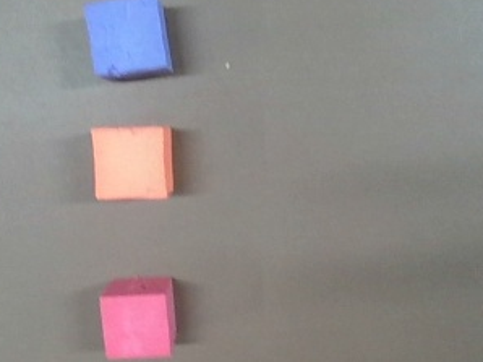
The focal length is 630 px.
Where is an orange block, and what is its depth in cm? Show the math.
Position in the image: (132, 155)
Edge pixels: (94, 163), (170, 163)
Size in pixels = 170 - 94 = 76 px
Actual size: about 6.5 cm
Depth = focal length * actual size / size in pixels = 630 * 6.5 / 76 = 53.9 cm
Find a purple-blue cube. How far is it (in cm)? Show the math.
Position in the image: (123, 25)
Edge pixels: (91, 43), (166, 32)
Size in pixels = sqrt((166 - 91)^2 + (43 - 32)^2) = 76 px
Actual size: about 6.3 cm
Depth = focal length * actual size / size in pixels = 630 * 6.3 / 76 = 52.2 cm
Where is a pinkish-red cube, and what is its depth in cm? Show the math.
Position in the image: (138, 320)
Edge pixels: (136, 277), (139, 357)
Size in pixels = sqrt((139 - 136)^2 + (357 - 277)^2) = 80 px
Actual size: about 7.5 cm
Depth = focal length * actual size / size in pixels = 630 * 7.5 / 80 = 59.1 cm
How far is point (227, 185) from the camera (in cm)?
59.6
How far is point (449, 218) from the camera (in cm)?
59.7
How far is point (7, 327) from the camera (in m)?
0.627
